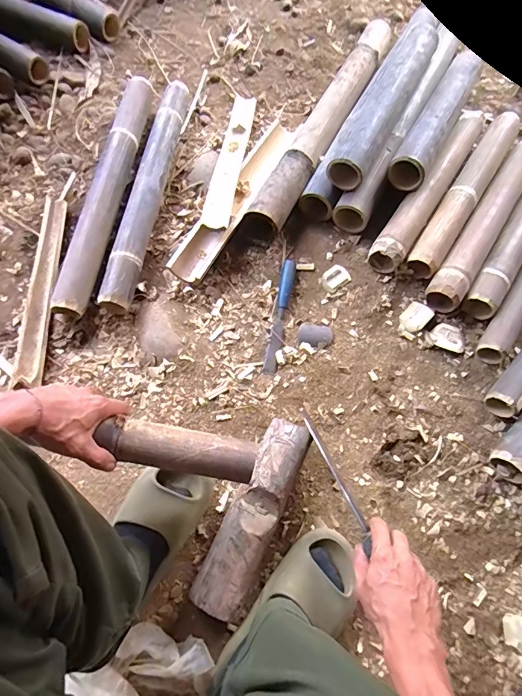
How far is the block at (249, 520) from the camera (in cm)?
58.3
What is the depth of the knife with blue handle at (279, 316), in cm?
73.9
